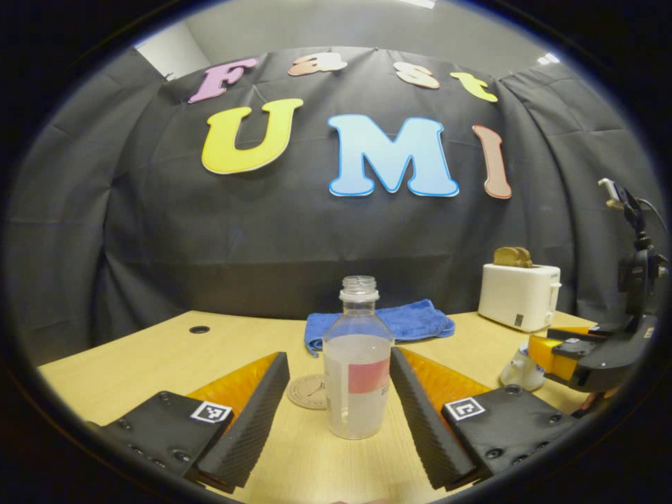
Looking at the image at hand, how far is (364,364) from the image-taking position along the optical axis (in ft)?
0.510

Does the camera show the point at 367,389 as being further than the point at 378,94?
No

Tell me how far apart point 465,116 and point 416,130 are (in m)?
0.277

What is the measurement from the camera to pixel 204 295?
620 millimetres

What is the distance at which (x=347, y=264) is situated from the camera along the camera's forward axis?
0.596 meters

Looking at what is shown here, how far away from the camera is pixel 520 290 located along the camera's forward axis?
38.7 centimetres

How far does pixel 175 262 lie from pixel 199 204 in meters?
0.230

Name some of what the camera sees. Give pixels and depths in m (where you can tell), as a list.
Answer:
- wooden table (164,357): 0.314 m
- teapot (520,369)
- uncapped clear water bottle (358,364)
- round coaster (308,390): 0.275 m

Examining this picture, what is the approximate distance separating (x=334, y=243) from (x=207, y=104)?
0.845 m

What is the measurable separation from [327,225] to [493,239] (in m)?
0.534

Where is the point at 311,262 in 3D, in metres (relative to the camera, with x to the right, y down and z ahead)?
(-0.067, 0.033, 0.597)

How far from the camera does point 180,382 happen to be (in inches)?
9.62

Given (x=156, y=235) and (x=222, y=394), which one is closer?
(x=222, y=394)

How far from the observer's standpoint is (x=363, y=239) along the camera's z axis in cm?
59.0

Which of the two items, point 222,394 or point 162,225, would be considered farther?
point 162,225

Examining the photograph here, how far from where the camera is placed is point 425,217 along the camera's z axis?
0.585 meters

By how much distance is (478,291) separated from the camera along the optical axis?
0.595 m

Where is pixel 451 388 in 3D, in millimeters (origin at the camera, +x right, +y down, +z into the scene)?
(58, 77, 81)
